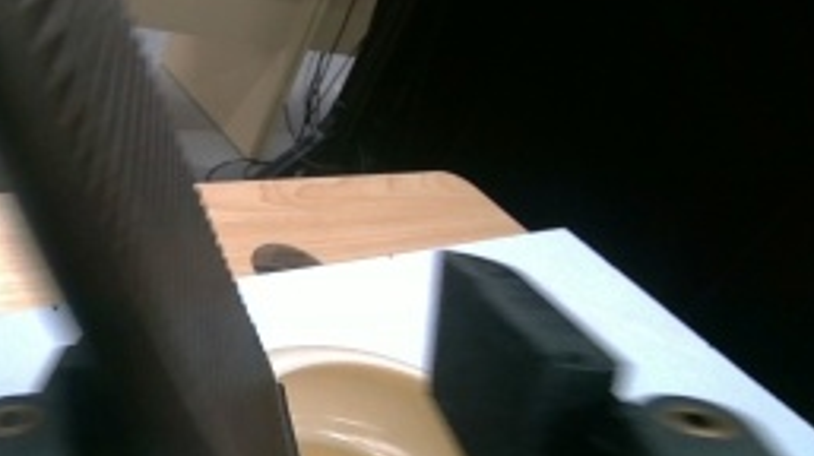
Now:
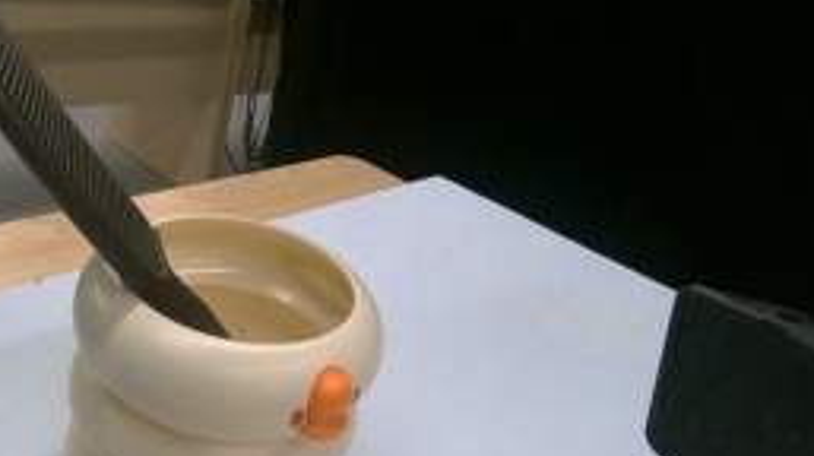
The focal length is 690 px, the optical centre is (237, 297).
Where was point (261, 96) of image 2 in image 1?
[336, 57]
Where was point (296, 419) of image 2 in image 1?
out of view
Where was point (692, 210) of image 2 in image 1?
[794, 300]
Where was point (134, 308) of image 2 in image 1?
out of view
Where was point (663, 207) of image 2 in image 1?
[761, 289]
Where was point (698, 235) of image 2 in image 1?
[793, 329]
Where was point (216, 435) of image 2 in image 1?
out of view
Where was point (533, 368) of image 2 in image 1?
out of view
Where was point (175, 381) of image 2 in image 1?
out of view
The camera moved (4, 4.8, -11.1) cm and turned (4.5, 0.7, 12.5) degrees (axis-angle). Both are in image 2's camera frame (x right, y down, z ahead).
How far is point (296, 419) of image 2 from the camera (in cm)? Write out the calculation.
In image 1: out of view, so can't triangulate
Depth by eye ≈ 19.6 cm
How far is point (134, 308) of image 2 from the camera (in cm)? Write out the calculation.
In image 1: out of view, so can't triangulate
Depth by eye ≈ 20.0 cm
